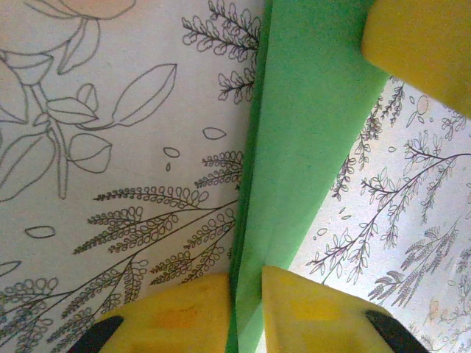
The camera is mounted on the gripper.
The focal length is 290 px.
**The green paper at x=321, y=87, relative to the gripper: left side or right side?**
right

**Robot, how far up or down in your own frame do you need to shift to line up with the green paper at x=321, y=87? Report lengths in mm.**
58 up

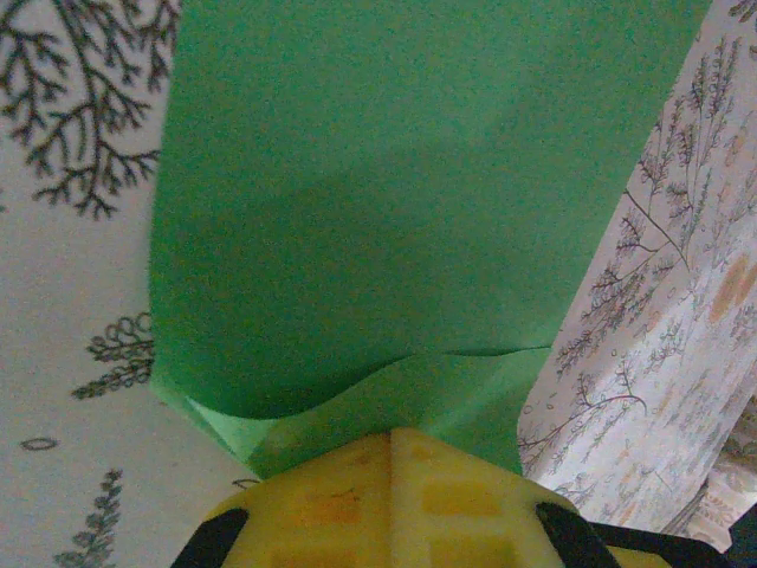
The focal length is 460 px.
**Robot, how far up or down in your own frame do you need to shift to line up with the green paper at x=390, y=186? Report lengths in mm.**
55 up

